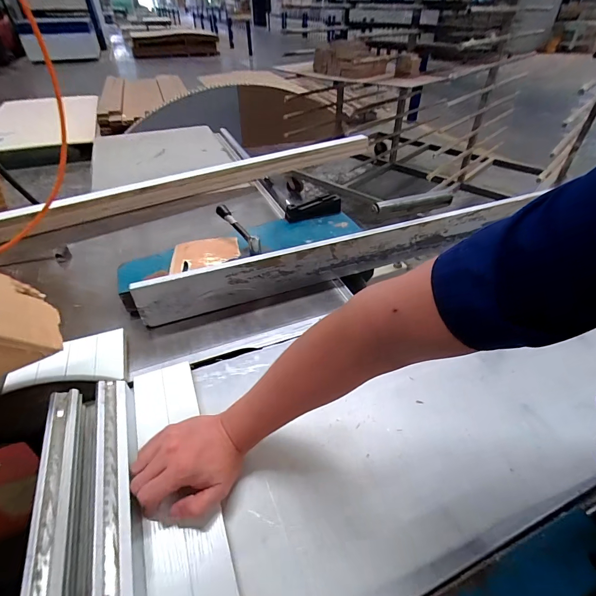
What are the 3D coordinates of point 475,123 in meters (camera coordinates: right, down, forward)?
(1.088, -1.073, 2.082)

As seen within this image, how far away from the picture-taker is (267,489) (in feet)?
1.349

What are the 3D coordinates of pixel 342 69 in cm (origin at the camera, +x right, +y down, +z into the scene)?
(26.5, -135.5, 200.6)

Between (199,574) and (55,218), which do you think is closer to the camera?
(199,574)

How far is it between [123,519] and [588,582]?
478 mm

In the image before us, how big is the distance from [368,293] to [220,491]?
0.276 meters

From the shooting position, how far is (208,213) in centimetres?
98.3

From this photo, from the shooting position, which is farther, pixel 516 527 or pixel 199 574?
pixel 516 527

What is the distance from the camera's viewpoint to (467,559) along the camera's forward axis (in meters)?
0.364

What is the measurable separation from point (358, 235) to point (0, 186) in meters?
1.235

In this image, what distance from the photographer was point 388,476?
42.8 centimetres

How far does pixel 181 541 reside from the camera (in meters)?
0.361

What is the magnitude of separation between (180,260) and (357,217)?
2214 mm

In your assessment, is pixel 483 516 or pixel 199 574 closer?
pixel 199 574

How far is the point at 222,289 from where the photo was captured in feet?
2.079

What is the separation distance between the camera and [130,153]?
1.372 metres

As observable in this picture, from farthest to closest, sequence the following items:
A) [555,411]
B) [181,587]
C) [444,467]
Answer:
1. [555,411]
2. [444,467]
3. [181,587]

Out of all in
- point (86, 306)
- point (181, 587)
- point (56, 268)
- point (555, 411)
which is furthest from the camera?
point (56, 268)

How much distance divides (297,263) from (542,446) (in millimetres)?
470

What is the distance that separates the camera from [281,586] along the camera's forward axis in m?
0.339

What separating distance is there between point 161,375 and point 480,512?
0.464 metres

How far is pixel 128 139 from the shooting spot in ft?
4.637

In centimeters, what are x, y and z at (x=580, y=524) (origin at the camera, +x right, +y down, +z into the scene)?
(32.5, 26.0, 39.0)
